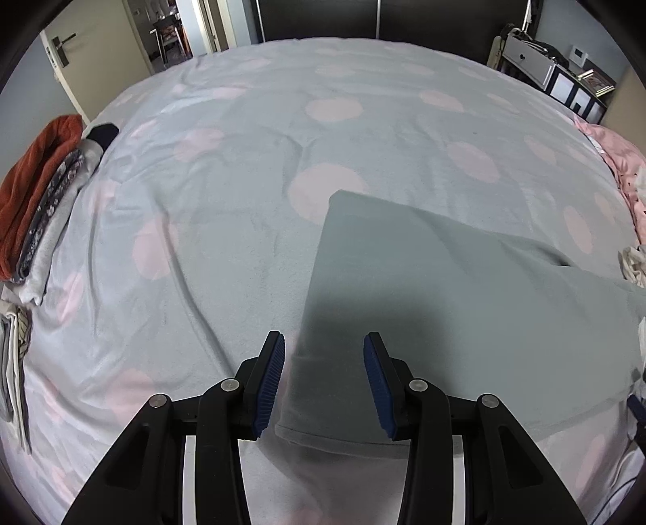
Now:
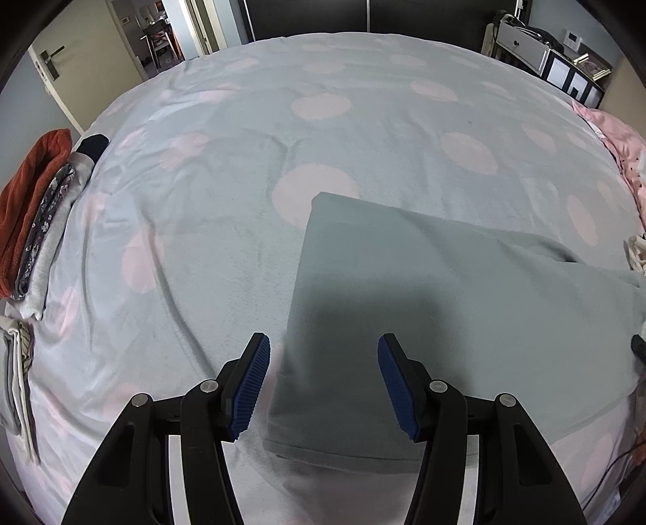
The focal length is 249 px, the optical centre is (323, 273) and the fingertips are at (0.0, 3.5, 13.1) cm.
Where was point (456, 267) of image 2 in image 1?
[464, 263]
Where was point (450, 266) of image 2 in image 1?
[458, 261]
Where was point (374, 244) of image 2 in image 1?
[388, 239]
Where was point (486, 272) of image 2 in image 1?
[490, 269]
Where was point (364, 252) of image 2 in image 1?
[380, 246]
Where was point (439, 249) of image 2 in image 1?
[448, 246]
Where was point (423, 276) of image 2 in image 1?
[434, 269]
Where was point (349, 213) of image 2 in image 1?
[364, 210]
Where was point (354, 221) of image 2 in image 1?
[369, 218]
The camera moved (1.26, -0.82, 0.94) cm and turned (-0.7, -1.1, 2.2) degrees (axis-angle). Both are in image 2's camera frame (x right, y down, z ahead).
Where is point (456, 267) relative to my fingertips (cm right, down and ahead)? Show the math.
In image 1: (464, 263)
Lens distortion: too large to triangulate
Depth ≈ 14.6 cm
Right of the camera ≈ 8.7 cm
Down from the camera ≈ -0.4 cm
Offset = (right, down, depth) - fingertips = (8.7, -0.4, 14.6) - (0.0, 3.5, 13.1) = (8.7, -3.9, 1.5) cm
If I closed now, would that point be between the fingertips? no
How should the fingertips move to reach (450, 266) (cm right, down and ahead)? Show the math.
In image 1: (458, 261)
Lens distortion: too large to triangulate
Depth ≈ 14.6 cm
Right of the camera ≈ 8.2 cm
Down from the camera ≈ -0.5 cm
Offset = (right, down, depth) - fingertips = (8.2, -0.5, 14.6) - (0.0, 3.5, 13.1) = (8.2, -4.0, 1.5) cm
If I closed now, would that point be between the fingertips? no
